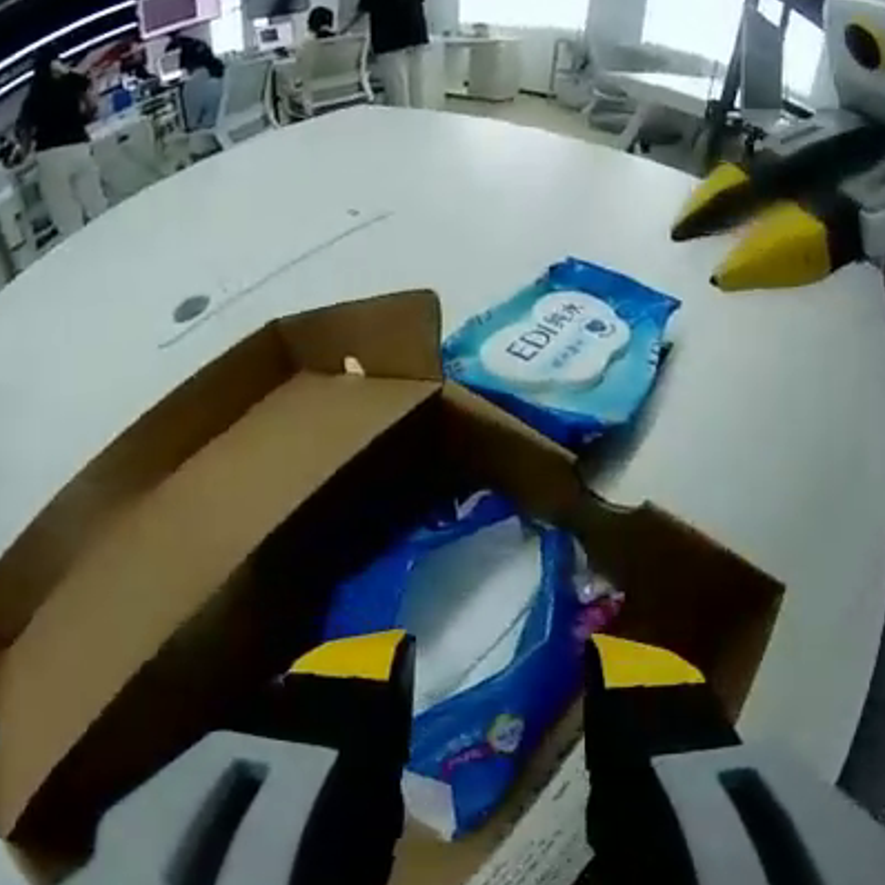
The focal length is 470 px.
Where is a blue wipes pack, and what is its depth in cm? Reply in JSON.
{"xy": [563, 354], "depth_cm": 27.6}
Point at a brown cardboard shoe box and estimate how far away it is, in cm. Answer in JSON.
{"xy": [125, 632], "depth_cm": 11.6}
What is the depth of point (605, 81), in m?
1.73
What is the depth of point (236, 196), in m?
0.54
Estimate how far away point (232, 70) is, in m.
1.49
